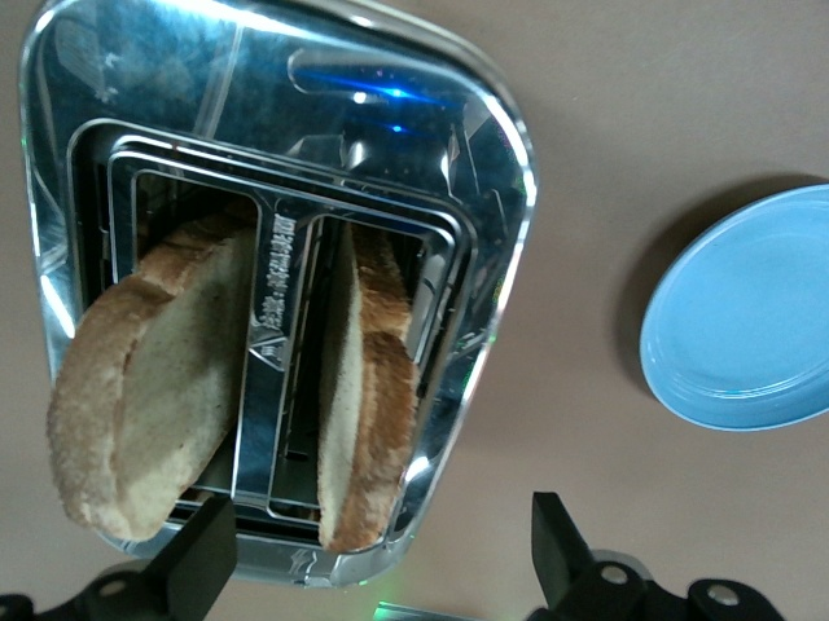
Prompt: What lateral correction lines the TCP up with the slice located at <145, 397> (mm)? Roughly is fine. Just the number. Positive means right.
Response: -72

Prompt: Please report the distance between the fingertips and the toaster located at <324, 113>. I need it in mm. Roughly is fine. Just the number.
Response: 121

Prompt: How far must you still advance to be level with the blue plate located at <735, 330> (mm)? Roughly is fine. Just the number.
Response: 211

Prompt: In the hand cam, gripper up or down to aim squarely at the blue plate located at <735, 330>?
Response: up

Prompt: What is the vertical displacement of the slice located at <145, 397> from the gripper axis in the gripper's own frame (mm)? Roughly is fine. Just the number. Positive means down.
Response: -38

